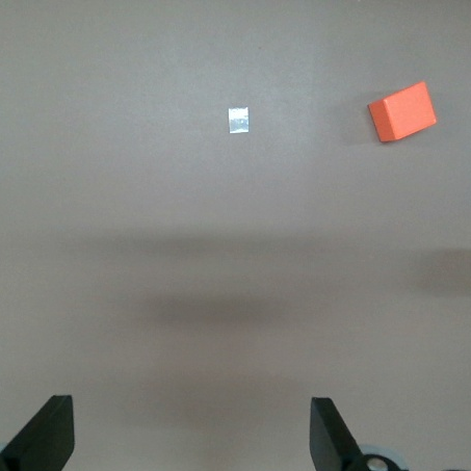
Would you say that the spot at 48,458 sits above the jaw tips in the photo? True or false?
False.

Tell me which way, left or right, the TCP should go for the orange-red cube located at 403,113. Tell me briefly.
Right, as far as I can tell.

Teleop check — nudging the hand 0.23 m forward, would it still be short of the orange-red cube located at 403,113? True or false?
true

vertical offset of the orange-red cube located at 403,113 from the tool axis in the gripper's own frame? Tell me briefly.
You'd move 0.195 m up.

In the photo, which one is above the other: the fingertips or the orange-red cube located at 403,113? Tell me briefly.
The orange-red cube located at 403,113 appears above the fingertips in the photo.

